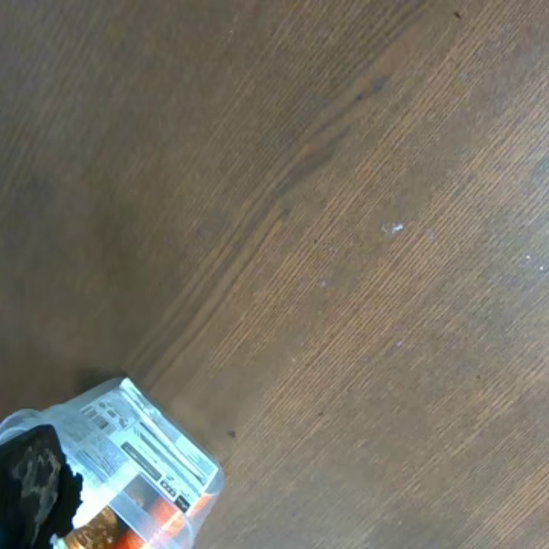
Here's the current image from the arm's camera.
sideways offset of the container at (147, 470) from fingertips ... Left 94 millimeters.
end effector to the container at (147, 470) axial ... 149 millimeters.
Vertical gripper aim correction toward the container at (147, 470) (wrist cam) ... Down.
